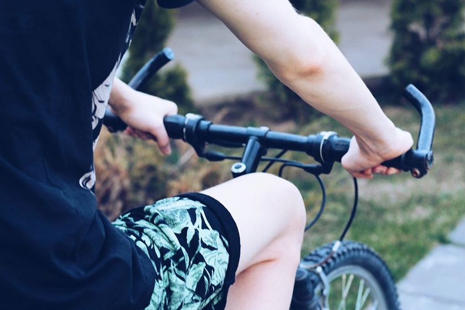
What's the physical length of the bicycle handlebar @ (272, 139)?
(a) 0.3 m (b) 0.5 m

b

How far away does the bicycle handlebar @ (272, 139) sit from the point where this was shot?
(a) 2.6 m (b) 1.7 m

b

